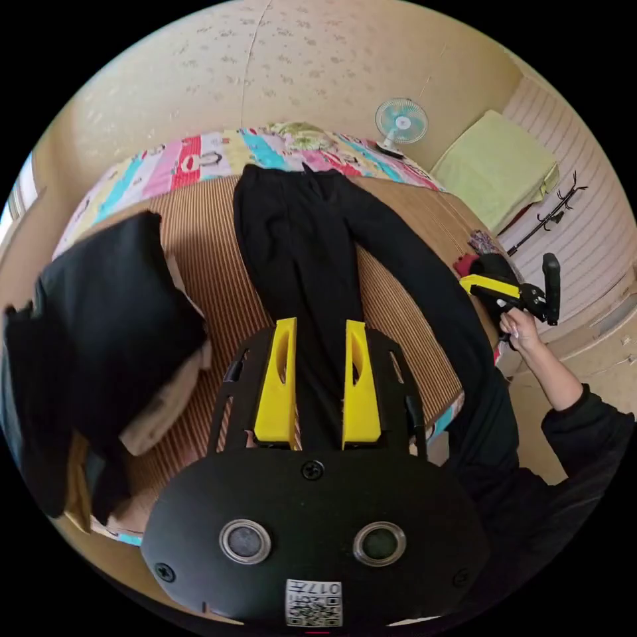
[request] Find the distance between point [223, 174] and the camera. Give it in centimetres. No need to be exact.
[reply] 50 centimetres.
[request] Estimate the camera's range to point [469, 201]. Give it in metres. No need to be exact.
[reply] 1.50 metres.
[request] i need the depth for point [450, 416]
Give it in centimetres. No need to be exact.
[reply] 36 centimetres.
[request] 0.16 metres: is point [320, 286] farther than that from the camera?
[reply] Yes.
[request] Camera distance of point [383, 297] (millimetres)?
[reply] 435 millimetres.
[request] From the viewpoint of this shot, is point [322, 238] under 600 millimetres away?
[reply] Yes.
